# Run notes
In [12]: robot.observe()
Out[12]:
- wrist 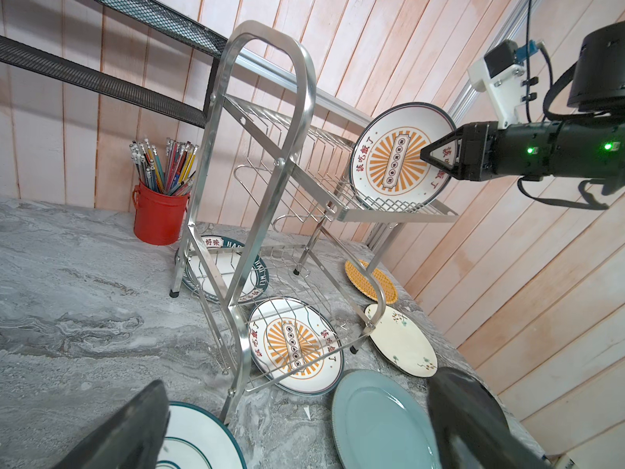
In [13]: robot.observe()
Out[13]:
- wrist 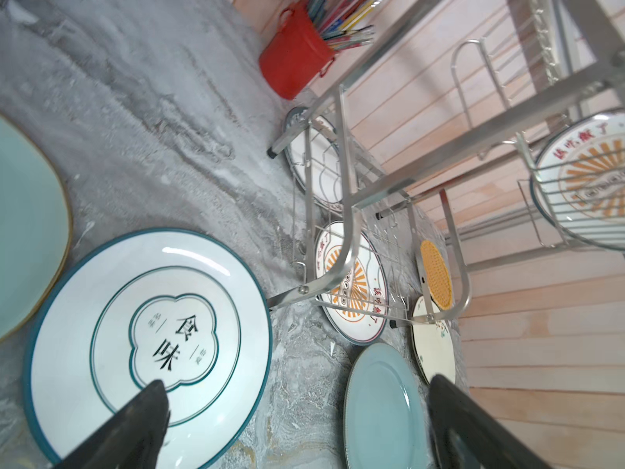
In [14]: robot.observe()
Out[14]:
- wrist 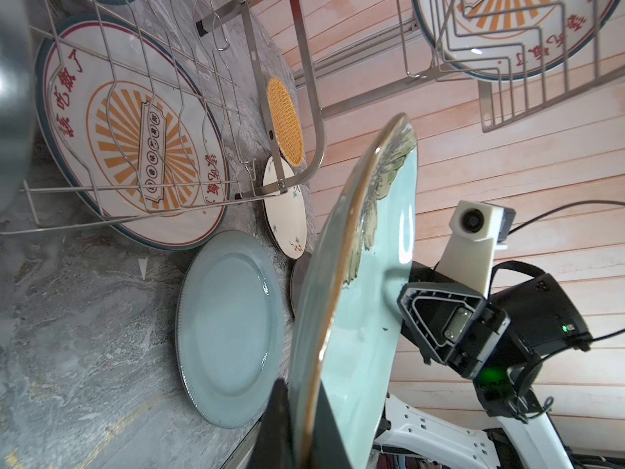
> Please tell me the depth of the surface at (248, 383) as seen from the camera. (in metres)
0.338
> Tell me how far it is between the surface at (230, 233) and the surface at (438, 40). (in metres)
0.288
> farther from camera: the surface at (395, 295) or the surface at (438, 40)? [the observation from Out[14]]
surface at (438, 40)
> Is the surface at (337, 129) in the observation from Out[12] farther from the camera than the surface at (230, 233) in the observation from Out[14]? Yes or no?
yes
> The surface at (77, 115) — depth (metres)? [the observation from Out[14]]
0.194
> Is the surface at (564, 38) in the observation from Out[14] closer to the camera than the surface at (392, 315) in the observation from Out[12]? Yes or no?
yes
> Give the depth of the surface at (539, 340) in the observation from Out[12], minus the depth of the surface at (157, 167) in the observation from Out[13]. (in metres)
0.408
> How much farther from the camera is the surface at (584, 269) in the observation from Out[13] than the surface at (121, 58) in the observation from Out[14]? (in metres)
0.481
